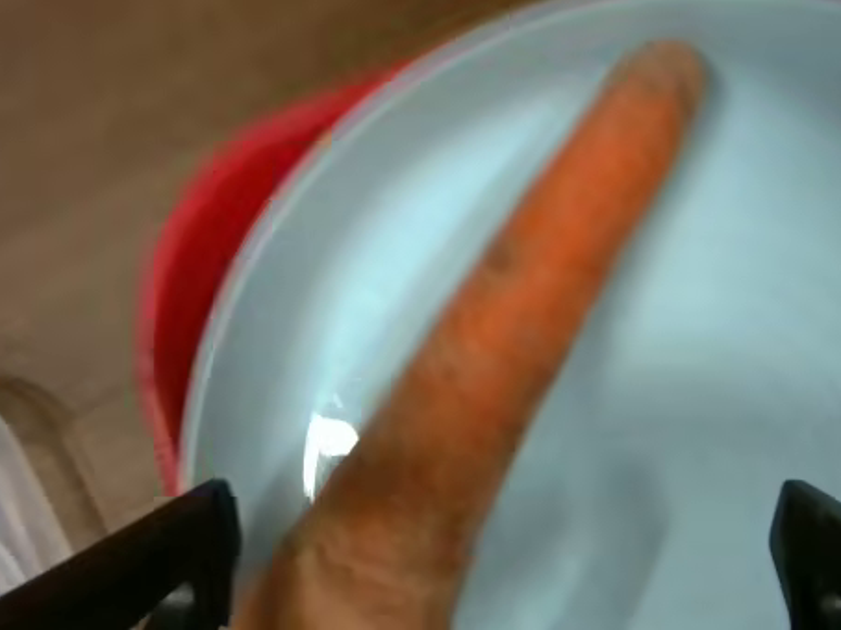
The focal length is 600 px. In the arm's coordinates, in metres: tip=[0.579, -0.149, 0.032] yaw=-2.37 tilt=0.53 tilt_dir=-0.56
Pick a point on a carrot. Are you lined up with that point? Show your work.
Carrot: at (375, 553)
Going straight down, the gripper lands at: (513, 492)
Offset right in the image ~ -0.021 m
Offset up in the image ~ -0.007 m
Image right, in the arm's axes = (cos(yaw), sin(yaw)) = (cos(-2.37), sin(-2.37)) = (-0.717, -0.697)
Image up, in the arm's axes = (-sin(yaw), cos(yaw)) = (0.697, -0.717)
Move = offset right * image right + offset up * image up = -0.021 * (-0.717, -0.697) + (-0.007) * (0.697, -0.717) = (0.010, 0.020) m
Target = tip + move = (0.579, -0.149) + (0.010, 0.020) = (0.589, -0.129) m
Length of the move = sqrt(0.010**2 + 0.020**2) = 0.022 m
Lined up (within 0.02 m)? 0.022 >= 0.02, so no
